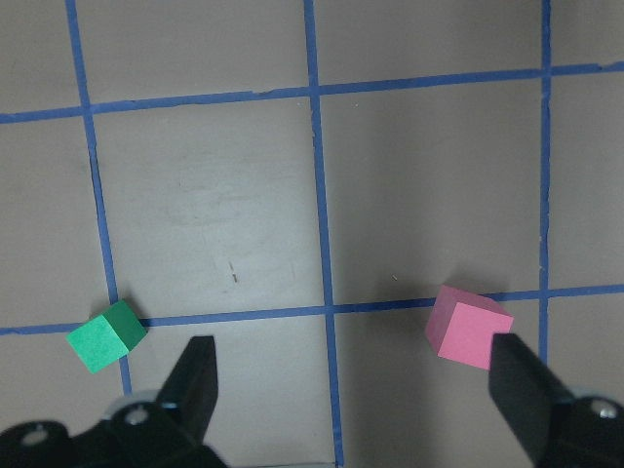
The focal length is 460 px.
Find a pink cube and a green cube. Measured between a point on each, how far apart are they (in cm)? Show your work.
Pink cube: at (468, 327), depth: about 44.6 cm
Green cube: at (105, 336), depth: about 46.0 cm
Offset across the image: about 36.2 cm
Depth offset = 46.0 - 44.6 = 1.4 cm
Total distance = sqrt(offset across the image^2 + depth offset^2) = sqrt(36.2^2 + 1.4^2) = 36.2 cm
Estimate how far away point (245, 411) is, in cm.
53.0
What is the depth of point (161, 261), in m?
0.50
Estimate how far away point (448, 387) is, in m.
0.52
